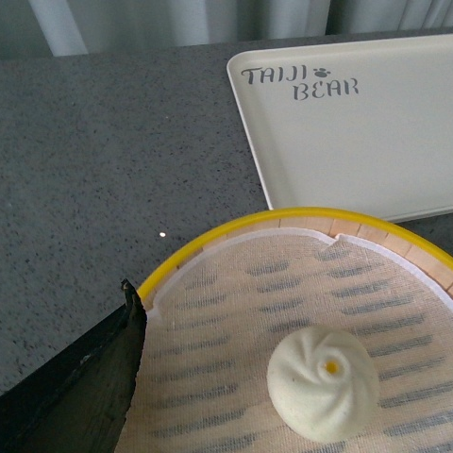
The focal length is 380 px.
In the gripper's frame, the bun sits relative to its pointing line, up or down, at 78 mm down.
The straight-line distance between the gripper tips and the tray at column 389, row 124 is 344 mm.
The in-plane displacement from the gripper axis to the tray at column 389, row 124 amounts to 122 mm to the right and 29 mm down.
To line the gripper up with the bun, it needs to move 18 mm to the right.
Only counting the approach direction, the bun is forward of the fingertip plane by 39 mm.
